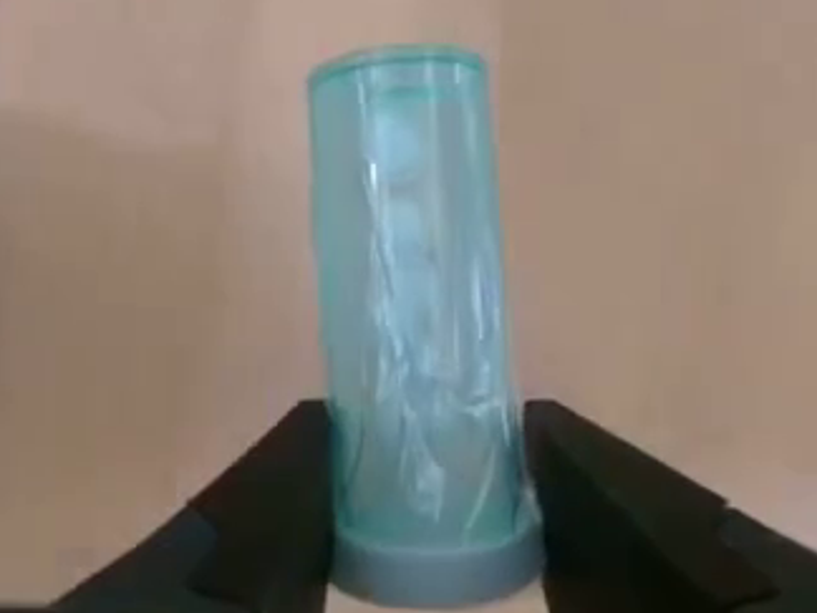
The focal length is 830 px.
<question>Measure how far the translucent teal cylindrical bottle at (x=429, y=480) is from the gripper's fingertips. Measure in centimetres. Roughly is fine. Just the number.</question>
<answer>2</answer>
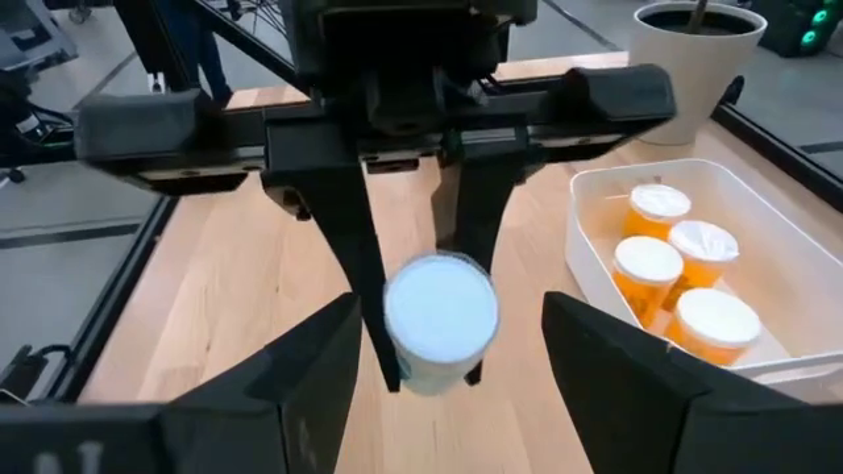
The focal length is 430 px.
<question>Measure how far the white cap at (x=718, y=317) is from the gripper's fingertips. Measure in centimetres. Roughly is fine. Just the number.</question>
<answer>24</answer>
